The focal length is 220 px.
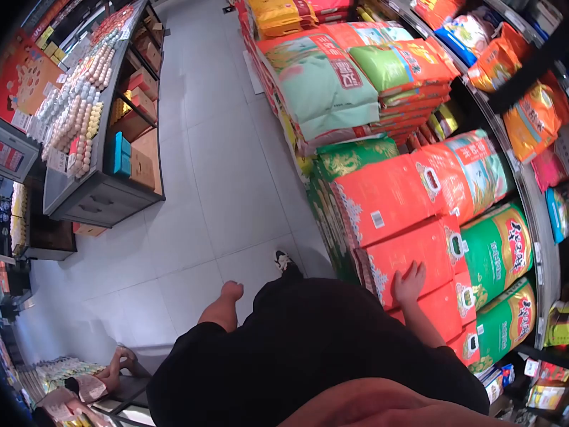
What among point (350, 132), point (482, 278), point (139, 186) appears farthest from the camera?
point (139, 186)

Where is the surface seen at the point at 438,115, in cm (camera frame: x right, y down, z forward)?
(97.5, -63.9, 104.3)

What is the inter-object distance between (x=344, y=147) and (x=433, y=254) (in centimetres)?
61.0

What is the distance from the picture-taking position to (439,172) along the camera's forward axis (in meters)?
0.721

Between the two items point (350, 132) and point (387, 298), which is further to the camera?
point (350, 132)

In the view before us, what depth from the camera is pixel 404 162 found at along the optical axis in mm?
694

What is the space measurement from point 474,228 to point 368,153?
0.578 metres

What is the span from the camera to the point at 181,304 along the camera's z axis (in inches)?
62.62

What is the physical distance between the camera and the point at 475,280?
605 millimetres

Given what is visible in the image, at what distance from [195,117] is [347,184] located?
185.0 centimetres

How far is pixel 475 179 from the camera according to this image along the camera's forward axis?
0.662 meters

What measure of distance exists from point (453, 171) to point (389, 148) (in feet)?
1.043

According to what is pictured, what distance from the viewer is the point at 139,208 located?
172.1 cm

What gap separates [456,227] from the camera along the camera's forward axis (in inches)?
25.56

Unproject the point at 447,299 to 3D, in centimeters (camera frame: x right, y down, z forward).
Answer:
(61.7, 32.9, 61.6)

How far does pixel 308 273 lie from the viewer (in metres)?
1.455

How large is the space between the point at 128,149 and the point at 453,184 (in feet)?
6.940

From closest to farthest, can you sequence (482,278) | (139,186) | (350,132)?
(482,278), (350,132), (139,186)

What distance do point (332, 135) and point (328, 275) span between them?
0.937 m

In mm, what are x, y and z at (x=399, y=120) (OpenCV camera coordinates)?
(611, -506, 985)

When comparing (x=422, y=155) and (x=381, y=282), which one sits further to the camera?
(x=422, y=155)

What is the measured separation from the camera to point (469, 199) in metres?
0.678
